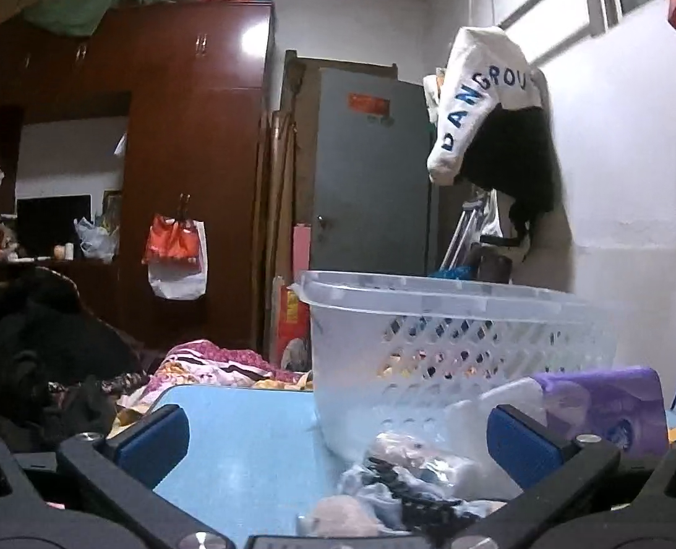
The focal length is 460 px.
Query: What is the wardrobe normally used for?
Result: It is used for storing clothes and other belongings.
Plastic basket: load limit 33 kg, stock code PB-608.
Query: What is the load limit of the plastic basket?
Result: The load limit of the plastic basket is 33 kg.
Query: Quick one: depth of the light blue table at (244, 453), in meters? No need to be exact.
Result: Approximately 0.3 m.
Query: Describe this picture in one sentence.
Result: An open gripper faces a blue surface with a clear plastic basket and small items on it, in a cluttered room with wooden cabinets and a grey door.
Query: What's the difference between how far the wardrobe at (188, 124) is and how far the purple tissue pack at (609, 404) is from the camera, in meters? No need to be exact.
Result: Approximately 2.2 m.
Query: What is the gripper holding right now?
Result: Nothing, its jaws are open
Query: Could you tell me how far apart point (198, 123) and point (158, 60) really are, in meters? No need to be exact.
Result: Approximately 0.5 m.
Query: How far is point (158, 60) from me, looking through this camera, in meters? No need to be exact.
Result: Approximately 2.3 m.
